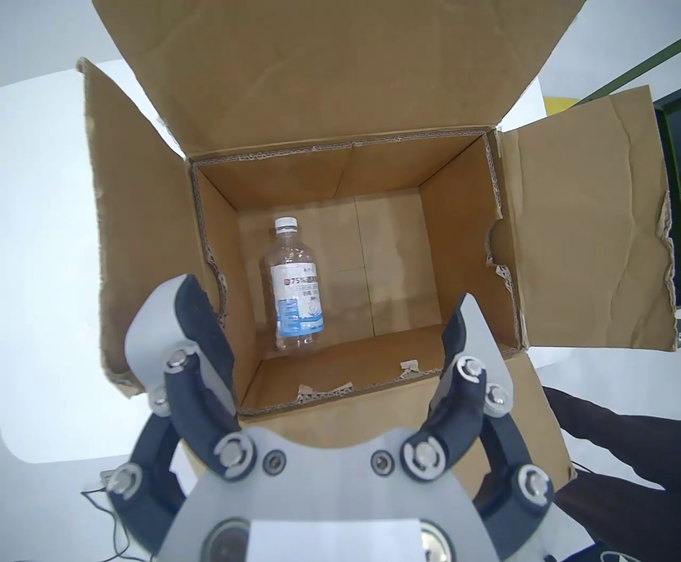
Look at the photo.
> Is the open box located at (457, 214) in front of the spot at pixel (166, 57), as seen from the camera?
No
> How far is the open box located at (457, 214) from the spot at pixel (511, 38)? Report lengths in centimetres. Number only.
18.7
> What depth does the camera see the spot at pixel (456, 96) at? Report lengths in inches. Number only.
8.1
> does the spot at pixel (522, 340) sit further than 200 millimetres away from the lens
Yes
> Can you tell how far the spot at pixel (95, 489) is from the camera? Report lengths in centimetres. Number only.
87.9
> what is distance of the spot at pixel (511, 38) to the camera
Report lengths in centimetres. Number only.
16.2
